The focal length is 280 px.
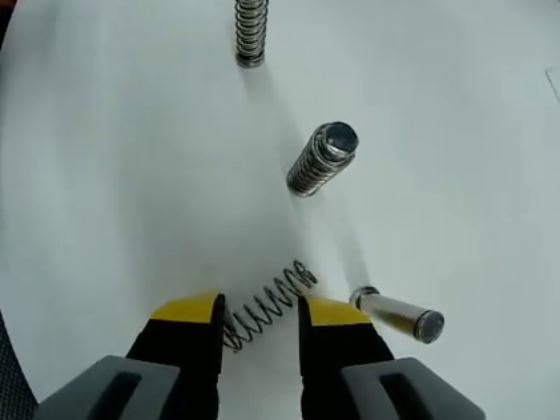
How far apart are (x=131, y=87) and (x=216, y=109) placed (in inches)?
2.17

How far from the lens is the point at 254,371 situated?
0.12 m

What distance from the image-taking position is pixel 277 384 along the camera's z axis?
124mm

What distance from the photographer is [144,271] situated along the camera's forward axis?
0.12m

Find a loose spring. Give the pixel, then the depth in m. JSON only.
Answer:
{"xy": [270, 305], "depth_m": 0.129}

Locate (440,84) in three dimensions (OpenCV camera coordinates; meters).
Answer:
(0.116, -0.084, 0.161)

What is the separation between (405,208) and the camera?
0.14 meters

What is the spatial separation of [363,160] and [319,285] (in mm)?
68

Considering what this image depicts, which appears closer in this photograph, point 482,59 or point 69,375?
point 69,375

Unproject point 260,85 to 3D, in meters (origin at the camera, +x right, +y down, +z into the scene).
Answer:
(-0.010, -0.068, 0.143)

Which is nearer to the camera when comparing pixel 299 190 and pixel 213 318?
pixel 213 318

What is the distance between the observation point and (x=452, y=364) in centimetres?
13.6

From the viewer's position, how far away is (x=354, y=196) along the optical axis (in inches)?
5.57

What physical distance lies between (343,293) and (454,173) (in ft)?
0.33

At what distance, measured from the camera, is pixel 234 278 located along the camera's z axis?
12.9cm

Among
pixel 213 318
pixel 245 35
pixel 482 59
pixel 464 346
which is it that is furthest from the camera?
pixel 482 59

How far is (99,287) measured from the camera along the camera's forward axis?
119 mm

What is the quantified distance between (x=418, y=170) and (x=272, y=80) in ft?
0.32
